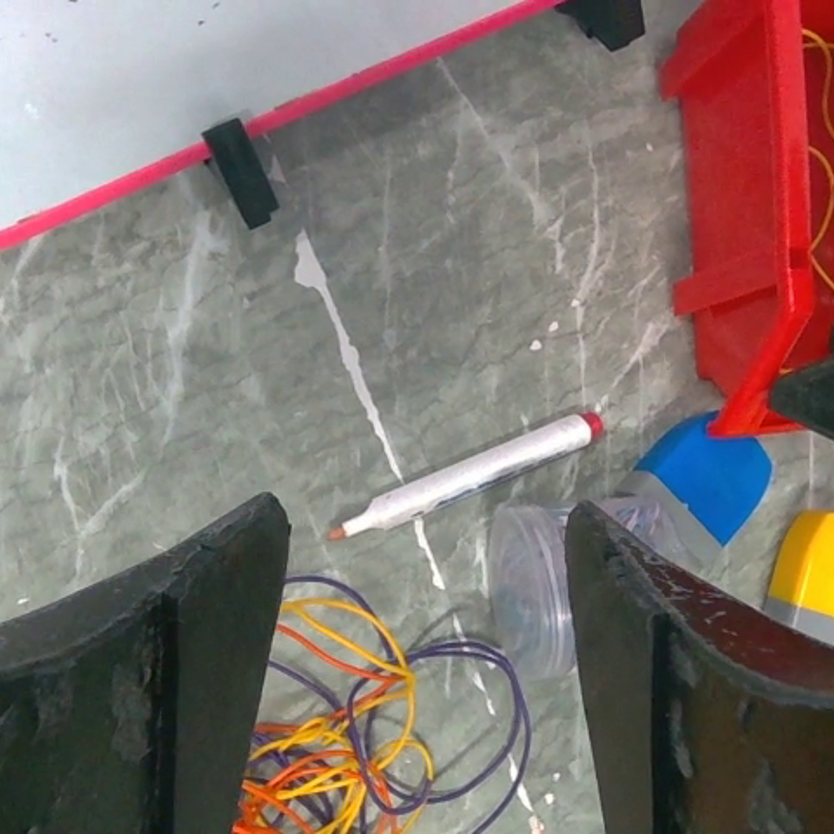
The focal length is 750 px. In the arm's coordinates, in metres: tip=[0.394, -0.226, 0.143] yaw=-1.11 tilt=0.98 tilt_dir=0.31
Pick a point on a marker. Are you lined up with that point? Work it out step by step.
Marker: pixel (468, 475)
Going straight down, the gripper lands at: (358, 495)
Gap right in the picture: about 0.039 m
Gap up in the picture: about 0.009 m
Picture right, in the arm's axes = (cos(yaw), sin(yaw)) = (cos(-1.11), sin(-1.11)) = (0.445, -0.896)
Picture up, in the arm's axes = (-sin(yaw), cos(yaw)) = (0.896, 0.445)
Move = gap right * picture right + gap up * picture up = 0.039 * (0.445, -0.896) + 0.009 * (0.896, 0.445) = (0.025, -0.031) m
Goal = tip + move = (0.394, -0.226) + (0.025, -0.031) = (0.419, -0.257) m
Distance to move = sqrt(0.025^2 + (-0.031)^2) = 0.040 m
Lined up (within 0.02 m)? 0.040 >= 0.02, so no
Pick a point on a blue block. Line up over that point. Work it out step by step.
Blue block: pixel (708, 476)
Going straight down, the gripper lands at: (358, 495)
Gap right in the picture: about 0.130 m
Gap up in the picture: about 0.009 m
Picture right, in the arm's axes = (cos(yaw), sin(yaw)) = (cos(-1.11), sin(-1.11)) = (0.445, -0.896)
Picture up, in the arm's axes = (-sin(yaw), cos(yaw)) = (0.896, 0.445)
Move = gap right * picture right + gap up * picture up = 0.130 * (0.445, -0.896) + 0.009 * (0.896, 0.445) = (0.066, -0.112) m
Goal = tip + move = (0.394, -0.226) + (0.066, -0.112) = (0.460, -0.338) m
Distance to move = sqrt(0.066^2 + (-0.112)^2) = 0.130 m
Lined up before the move (within 0.02 m)? 0.130 >= 0.02, so no
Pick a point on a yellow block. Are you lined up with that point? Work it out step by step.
Yellow block: pixel (833, 570)
Going straight down, the gripper lands at: (358, 495)
Gap right in the picture: about 0.186 m
Gap up in the picture: about -0.028 m
Picture right, in the arm's axes = (cos(yaw), sin(yaw)) = (cos(-1.11), sin(-1.11)) = (0.445, -0.896)
Picture up, in the arm's axes = (-sin(yaw), cos(yaw)) = (0.896, 0.445)
Move = gap right * picture right + gap up * picture up = 0.186 * (0.445, -0.896) + (-0.028) * (0.896, 0.445) = (0.058, -0.179) m
Goal = tip + move = (0.394, -0.226) + (0.058, -0.179) = (0.452, -0.405) m
Distance to move = sqrt(0.058^2 + (-0.179)^2) = 0.188 m
Lined up (within 0.02 m)? 0.188 >= 0.02, so no
